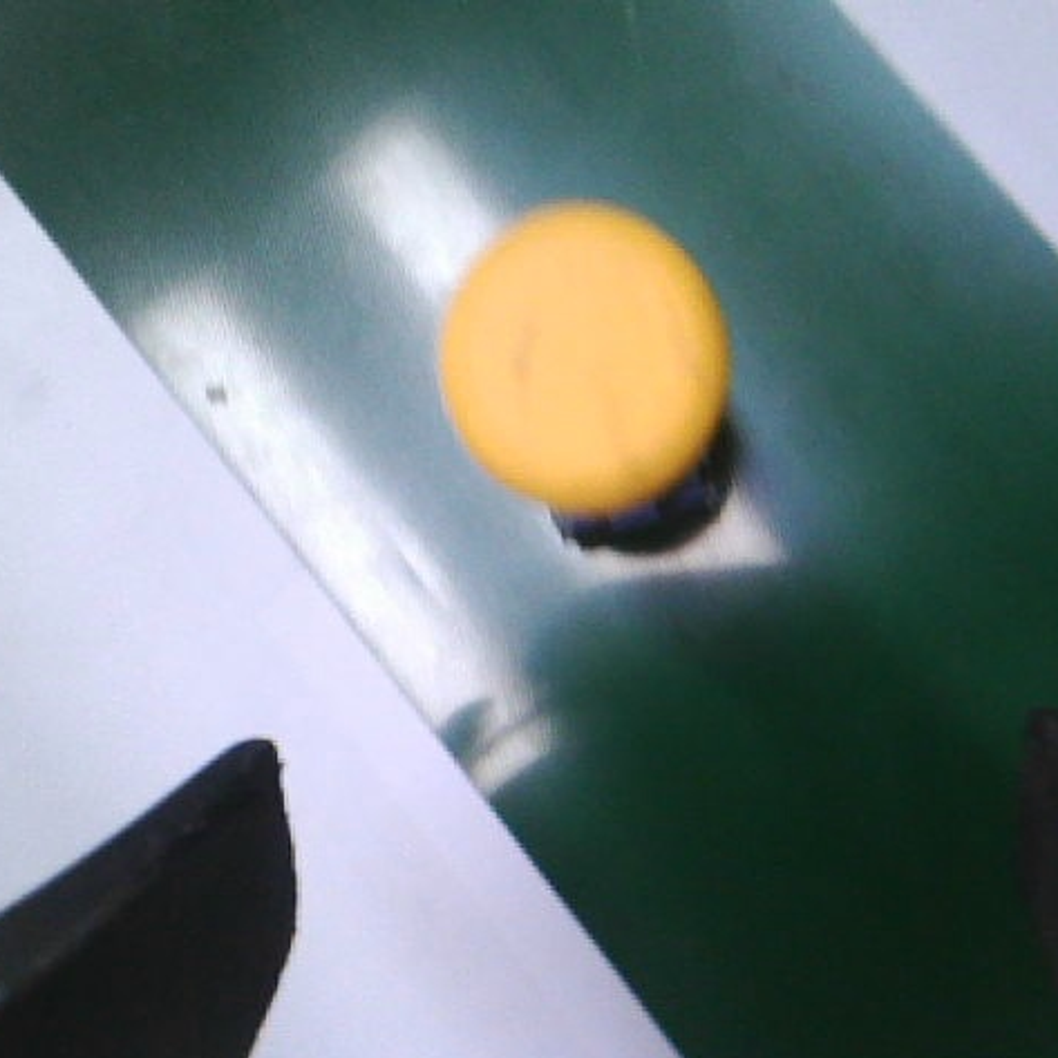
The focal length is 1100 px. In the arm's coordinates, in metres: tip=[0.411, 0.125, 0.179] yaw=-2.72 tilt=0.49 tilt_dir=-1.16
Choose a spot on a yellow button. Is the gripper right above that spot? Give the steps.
Yellow button: pixel (587, 334)
Going straight down, the gripper lands at: (664, 743)
Gap right in the image ≈ -0.010 m
Gap up in the image ≈ 0.057 m
Image right, in the arm's axes = (cos(yaw), sin(yaw)) = (cos(-2.72), sin(-2.72)) = (-0.912, -0.409)
Image up, in the arm's axes = (-sin(yaw), cos(yaw)) = (0.409, -0.912)
Move = gap right × image right + gap up × image up = -0.010 × (-0.912, -0.409) + 0.057 × (0.409, -0.912) = (0.032, -0.048) m
New position = tip + move = (0.411, 0.125) + (0.032, -0.048) = (0.443, 0.077) m
Length of the move = √(0.032² + (-0.048)²) = 0.058 m
Lined up (within 0.02 m)? 0.058 ≥ 0.02, so no
